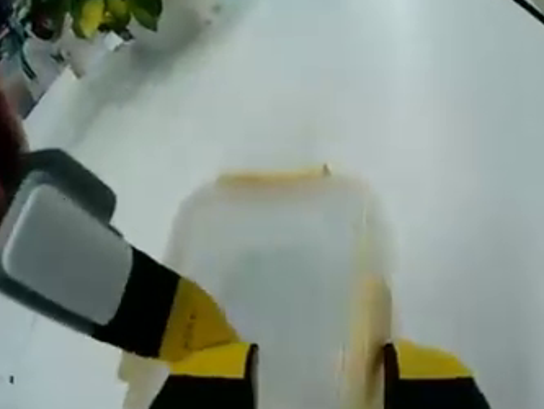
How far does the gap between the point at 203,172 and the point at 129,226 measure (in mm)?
93

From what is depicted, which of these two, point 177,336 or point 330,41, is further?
point 330,41

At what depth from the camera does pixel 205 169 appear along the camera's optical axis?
1.060 ft

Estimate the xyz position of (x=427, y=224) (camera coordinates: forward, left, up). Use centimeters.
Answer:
(20.6, -9.9, -1.4)

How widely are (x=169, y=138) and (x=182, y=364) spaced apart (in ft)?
1.07

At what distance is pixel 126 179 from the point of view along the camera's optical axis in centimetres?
37.4

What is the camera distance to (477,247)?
0.18 m

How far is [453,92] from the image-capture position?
25.6 cm

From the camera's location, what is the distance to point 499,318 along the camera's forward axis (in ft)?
0.51

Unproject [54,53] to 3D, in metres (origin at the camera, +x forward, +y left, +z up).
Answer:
(1.327, 1.101, 0.703)

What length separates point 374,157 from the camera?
0.828 feet

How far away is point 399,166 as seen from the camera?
0.24 m

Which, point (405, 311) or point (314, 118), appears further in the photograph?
point (314, 118)

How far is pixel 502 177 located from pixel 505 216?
32mm

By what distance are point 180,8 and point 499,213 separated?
526mm

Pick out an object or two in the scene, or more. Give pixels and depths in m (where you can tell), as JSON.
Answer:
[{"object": "black cable", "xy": [526, 4]}, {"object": "clear plastic food container", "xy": [286, 336]}, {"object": "white counter", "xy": [490, 156], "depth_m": 0.210}]

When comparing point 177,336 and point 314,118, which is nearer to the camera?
point 177,336

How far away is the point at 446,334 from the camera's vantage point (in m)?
0.17
